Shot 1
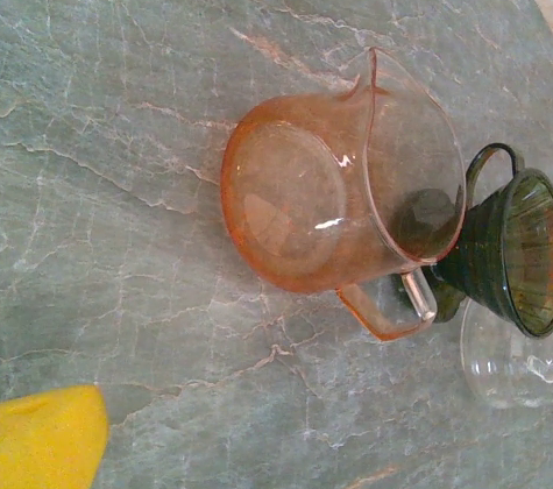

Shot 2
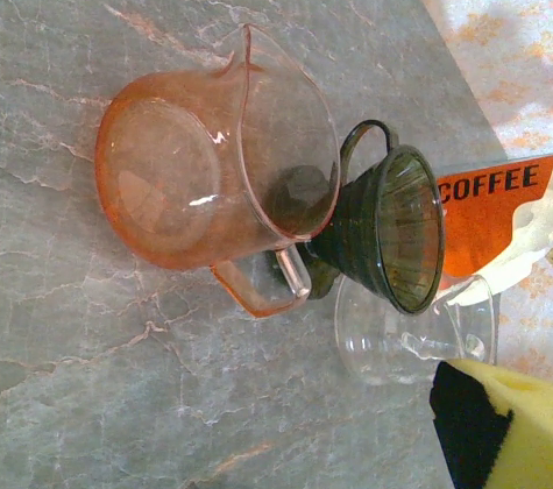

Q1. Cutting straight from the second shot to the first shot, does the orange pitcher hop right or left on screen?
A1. right

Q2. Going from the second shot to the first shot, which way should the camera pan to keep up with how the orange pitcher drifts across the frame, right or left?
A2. right

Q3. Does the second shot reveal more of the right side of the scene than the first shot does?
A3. yes

